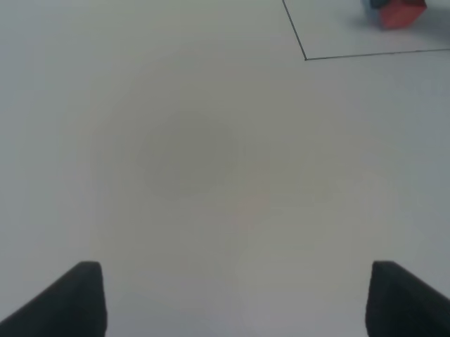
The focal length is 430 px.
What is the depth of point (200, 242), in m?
0.370
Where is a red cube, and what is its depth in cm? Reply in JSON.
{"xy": [399, 13], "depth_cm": 56.6}
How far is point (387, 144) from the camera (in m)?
0.453
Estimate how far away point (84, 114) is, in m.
0.456
